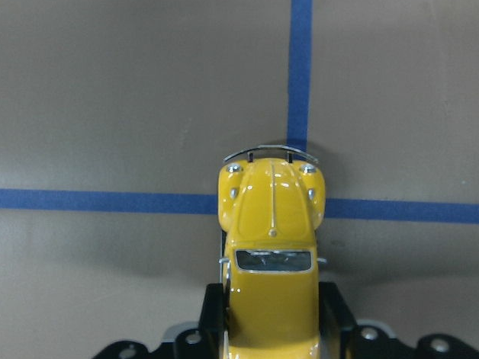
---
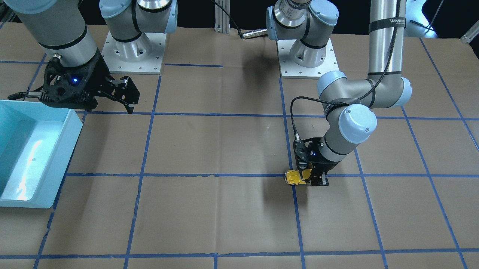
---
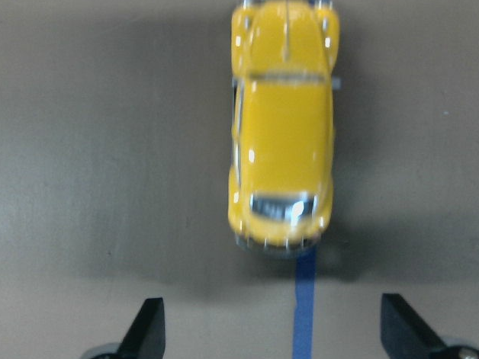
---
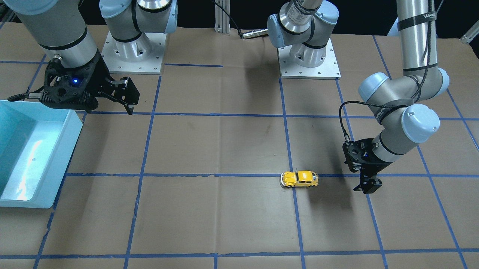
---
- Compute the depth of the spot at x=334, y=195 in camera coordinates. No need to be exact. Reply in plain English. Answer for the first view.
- About 177 mm from the camera.
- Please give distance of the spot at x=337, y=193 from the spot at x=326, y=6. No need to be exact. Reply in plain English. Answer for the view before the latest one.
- Around 90 mm, point to point.
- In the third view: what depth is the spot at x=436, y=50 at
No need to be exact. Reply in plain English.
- That's 176 mm.
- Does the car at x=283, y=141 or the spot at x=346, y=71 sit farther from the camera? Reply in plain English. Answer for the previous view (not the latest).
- The spot at x=346, y=71, it's more distant.
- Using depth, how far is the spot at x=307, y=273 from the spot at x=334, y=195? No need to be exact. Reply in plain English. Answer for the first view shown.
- About 53 mm apart.
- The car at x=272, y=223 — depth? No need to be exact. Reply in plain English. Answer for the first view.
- 144 mm.
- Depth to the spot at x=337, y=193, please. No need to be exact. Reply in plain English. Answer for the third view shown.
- Around 183 mm.
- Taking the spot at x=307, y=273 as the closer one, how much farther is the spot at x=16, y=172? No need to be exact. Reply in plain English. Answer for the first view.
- The spot at x=16, y=172 is 41 mm farther back.
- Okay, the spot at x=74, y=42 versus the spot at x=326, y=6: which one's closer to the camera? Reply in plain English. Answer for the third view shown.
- Closer: the spot at x=326, y=6
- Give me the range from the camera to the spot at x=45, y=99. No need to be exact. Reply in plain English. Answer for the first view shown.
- Roughly 176 mm.
